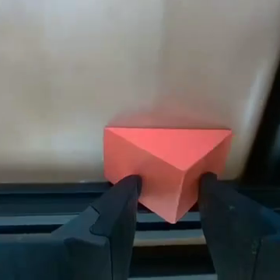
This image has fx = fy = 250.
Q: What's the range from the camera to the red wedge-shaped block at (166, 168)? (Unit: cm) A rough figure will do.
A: That's 10 centimetres.
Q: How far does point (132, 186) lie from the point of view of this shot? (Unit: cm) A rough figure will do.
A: I'd estimate 9 centimetres.
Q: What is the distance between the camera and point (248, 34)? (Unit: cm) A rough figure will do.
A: Approximately 9 centimetres.
